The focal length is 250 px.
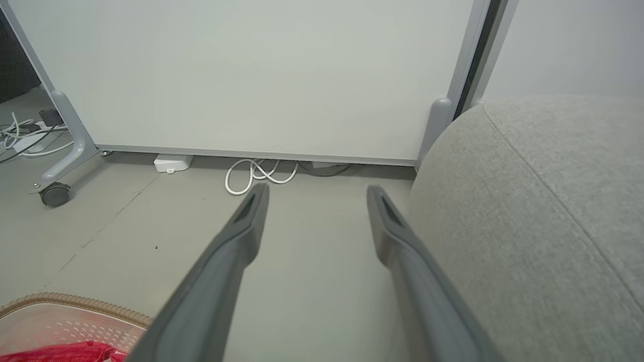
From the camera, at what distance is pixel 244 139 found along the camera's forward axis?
2.123 ft

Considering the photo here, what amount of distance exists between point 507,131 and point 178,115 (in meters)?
0.68

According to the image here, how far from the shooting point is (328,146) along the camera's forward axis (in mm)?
632

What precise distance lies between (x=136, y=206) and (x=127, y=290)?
0.804 feet

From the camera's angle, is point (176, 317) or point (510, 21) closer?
point (176, 317)

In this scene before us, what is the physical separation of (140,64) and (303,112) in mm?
388

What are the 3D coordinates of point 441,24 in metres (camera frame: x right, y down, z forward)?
(0.225, -0.287, 0.442)

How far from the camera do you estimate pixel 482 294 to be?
160 mm

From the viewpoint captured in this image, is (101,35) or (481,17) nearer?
(481,17)

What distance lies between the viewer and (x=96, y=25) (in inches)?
19.80

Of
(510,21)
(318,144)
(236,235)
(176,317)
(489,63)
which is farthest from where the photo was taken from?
(318,144)

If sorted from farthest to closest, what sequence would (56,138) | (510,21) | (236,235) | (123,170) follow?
(56,138) > (123,170) > (510,21) > (236,235)

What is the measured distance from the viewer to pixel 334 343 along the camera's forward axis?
1.257 feet

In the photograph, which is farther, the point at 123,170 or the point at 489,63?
the point at 123,170

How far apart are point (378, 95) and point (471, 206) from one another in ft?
1.30

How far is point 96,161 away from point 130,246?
0.45m

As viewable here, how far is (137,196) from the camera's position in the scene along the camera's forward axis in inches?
25.58

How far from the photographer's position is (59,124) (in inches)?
37.89

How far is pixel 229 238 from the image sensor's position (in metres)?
0.08

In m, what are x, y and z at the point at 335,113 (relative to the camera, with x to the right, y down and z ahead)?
(0.037, -0.154, 0.575)

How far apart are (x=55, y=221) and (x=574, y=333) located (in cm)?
90.6

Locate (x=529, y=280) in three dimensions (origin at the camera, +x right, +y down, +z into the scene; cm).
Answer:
(11.8, 5.6, 13.3)

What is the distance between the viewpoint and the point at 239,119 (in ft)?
2.01
